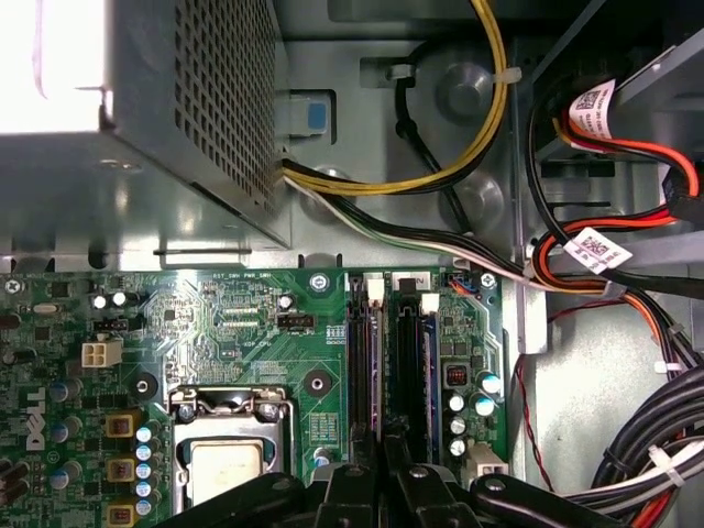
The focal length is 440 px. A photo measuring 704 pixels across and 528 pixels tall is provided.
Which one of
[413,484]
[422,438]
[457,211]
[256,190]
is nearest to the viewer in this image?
[413,484]

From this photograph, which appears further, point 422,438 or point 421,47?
point 421,47

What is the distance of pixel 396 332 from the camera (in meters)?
0.177

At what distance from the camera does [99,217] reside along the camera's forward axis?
105mm

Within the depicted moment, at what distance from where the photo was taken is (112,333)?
0.613 feet

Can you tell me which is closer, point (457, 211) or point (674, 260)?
point (674, 260)

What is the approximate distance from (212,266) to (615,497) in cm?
17.0

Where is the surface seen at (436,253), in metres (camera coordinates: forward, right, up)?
(0.192, 0.038, 0.007)

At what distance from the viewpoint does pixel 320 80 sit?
20.4 cm

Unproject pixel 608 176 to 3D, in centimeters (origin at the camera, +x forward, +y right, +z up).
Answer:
(19.5, 11.7, 4.2)

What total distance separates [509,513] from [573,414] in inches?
5.33

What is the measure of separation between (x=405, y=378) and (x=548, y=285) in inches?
2.65

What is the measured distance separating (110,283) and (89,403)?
0.171 feet

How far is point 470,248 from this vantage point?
0.185 m

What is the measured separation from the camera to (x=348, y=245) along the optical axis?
0.198 meters

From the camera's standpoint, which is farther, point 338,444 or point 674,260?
point 338,444

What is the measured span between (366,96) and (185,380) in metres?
0.151

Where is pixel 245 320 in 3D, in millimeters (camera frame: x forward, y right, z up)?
(188, -45, -22)

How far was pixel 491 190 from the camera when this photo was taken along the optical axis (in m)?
0.200

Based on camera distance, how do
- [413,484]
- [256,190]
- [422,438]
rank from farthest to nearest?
[422,438], [256,190], [413,484]

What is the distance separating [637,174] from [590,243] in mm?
108

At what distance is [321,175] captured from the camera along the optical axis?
17.5 cm

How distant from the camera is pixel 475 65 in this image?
0.662 feet
